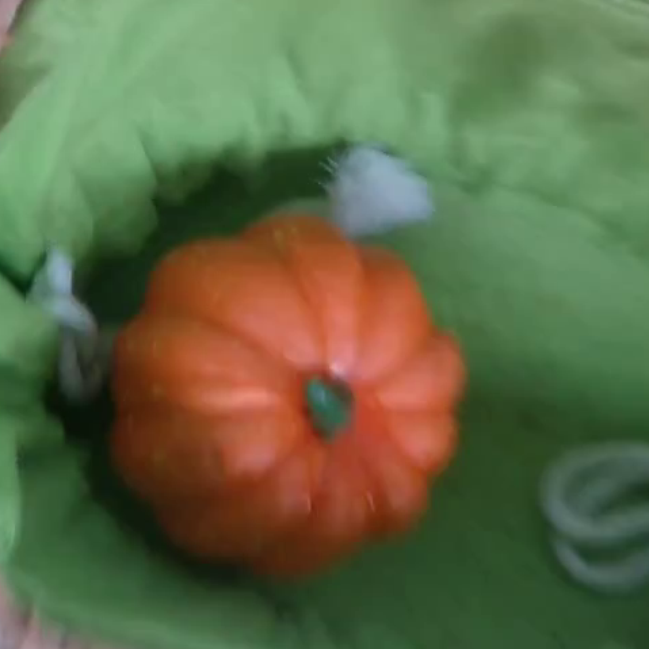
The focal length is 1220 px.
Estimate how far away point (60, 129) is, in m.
0.22
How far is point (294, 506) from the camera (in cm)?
26.9
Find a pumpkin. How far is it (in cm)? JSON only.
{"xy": [289, 373], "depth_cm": 26.7}
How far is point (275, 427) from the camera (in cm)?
26.4
